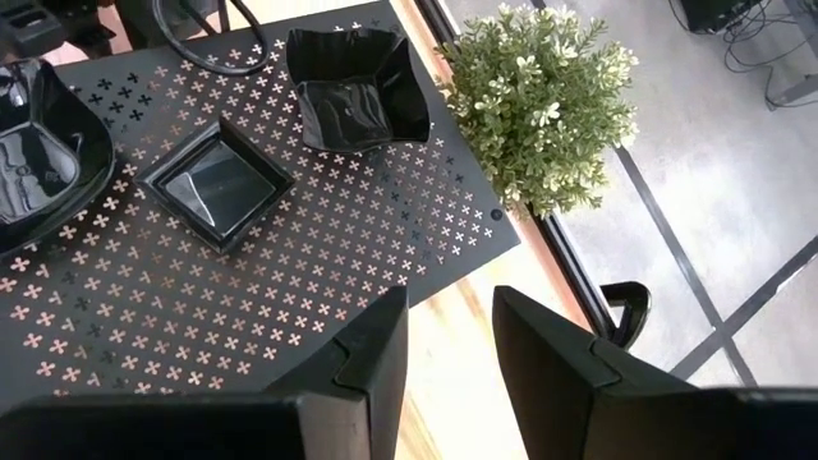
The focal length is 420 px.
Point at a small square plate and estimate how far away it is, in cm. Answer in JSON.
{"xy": [217, 183], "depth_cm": 25.1}
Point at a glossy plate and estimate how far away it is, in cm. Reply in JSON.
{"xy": [364, 113], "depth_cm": 30.7}
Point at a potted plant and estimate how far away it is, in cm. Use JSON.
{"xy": [541, 78], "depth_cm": 32.7}
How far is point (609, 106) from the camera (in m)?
0.341
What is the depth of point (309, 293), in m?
0.262
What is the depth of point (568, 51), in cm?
32.0
